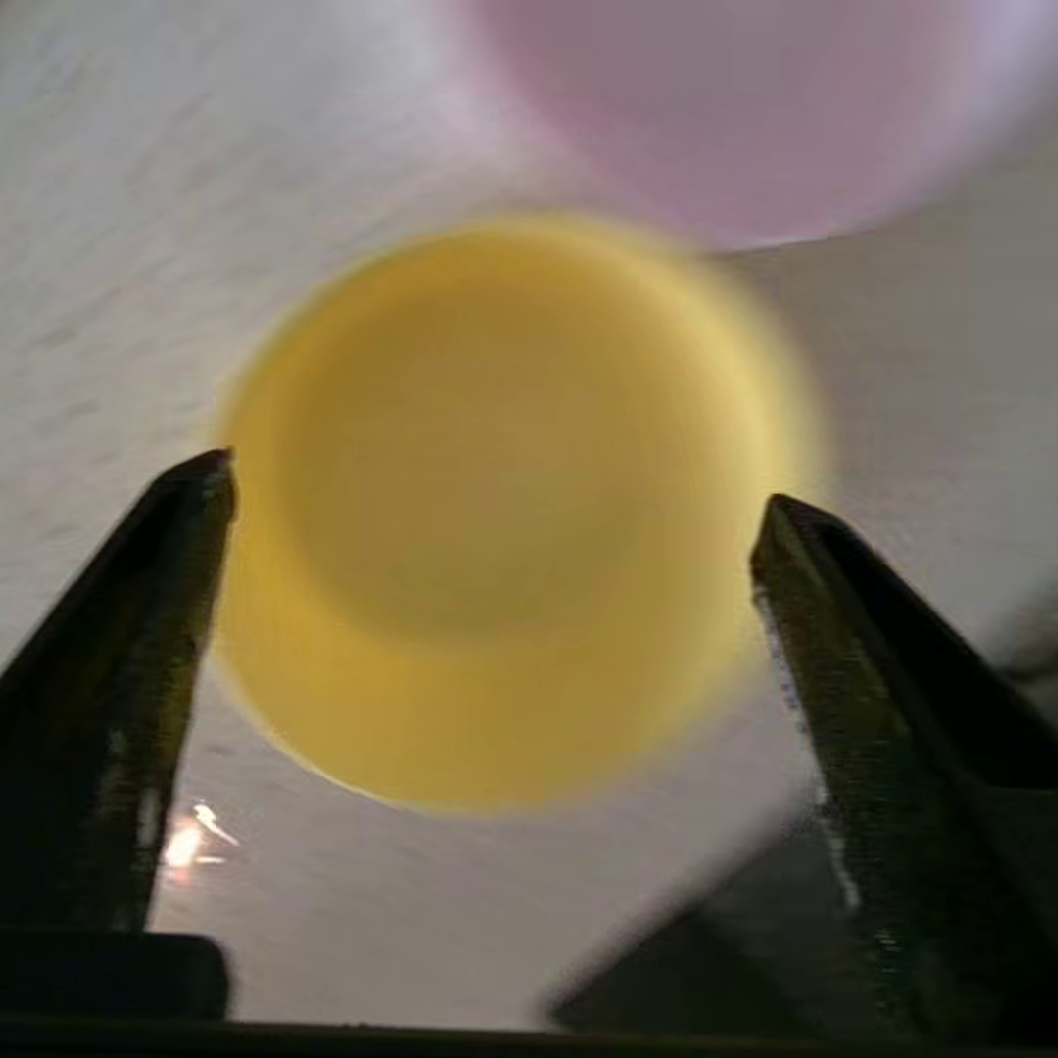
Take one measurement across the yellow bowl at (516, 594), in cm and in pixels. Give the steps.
True span ≈ 12.7 cm
Edges: (514, 805), (522, 217)
Span in pixels = sqrt((522 - 514)^2 + (805 - 217)^2) = 588 px
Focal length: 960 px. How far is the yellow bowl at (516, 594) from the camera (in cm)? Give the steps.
Depth = focal length * true span / span in pixels = 960 * 12.7 / 588 = 20.7 cm
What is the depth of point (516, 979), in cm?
29.8
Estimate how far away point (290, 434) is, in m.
0.214
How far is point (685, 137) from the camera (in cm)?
18.3
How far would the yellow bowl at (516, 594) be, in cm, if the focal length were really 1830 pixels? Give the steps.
Depth = focal length * true span / span in pixels = 1830 * 12.7 / 588 = 39.5 cm
